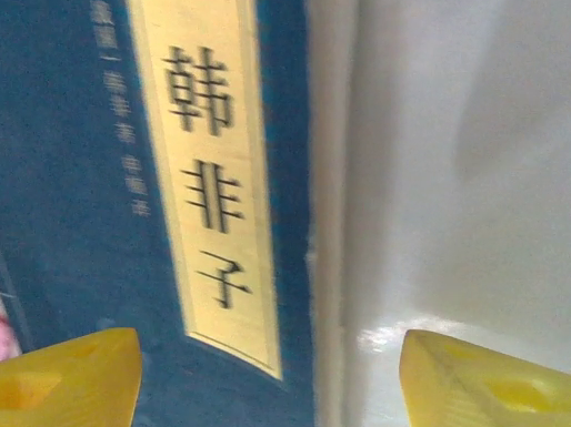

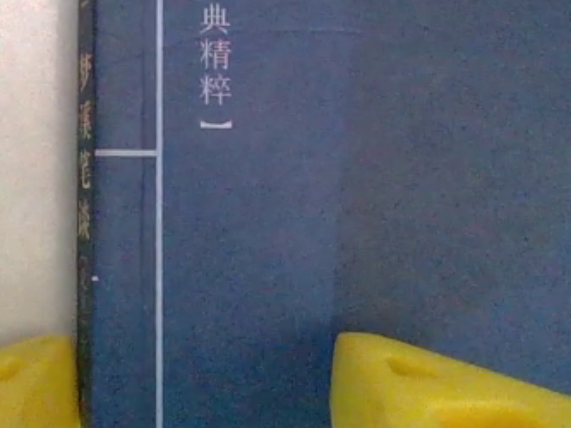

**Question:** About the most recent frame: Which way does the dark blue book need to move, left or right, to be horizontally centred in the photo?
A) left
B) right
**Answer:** A)

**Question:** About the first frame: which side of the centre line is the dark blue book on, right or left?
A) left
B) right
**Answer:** A)

